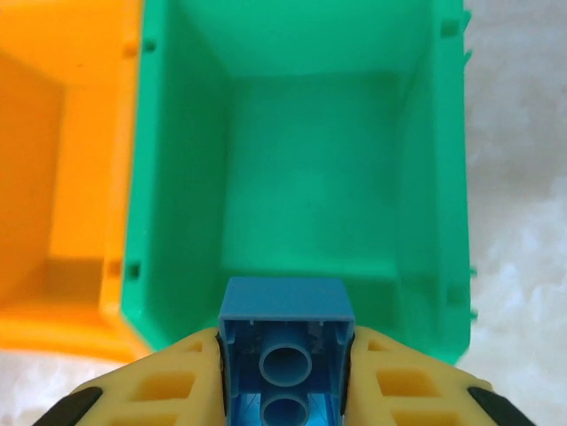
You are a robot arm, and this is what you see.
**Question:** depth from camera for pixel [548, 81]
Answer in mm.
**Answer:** around 183 mm

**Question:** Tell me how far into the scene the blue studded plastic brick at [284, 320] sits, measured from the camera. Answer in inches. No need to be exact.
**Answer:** around 3 in

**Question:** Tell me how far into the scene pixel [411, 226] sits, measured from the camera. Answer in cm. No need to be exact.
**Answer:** around 15 cm

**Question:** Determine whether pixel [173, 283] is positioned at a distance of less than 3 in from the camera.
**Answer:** nope

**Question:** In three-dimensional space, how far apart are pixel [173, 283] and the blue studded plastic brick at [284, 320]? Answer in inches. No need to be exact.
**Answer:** around 3 in

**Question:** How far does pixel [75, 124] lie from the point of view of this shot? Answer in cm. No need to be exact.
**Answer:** around 23 cm

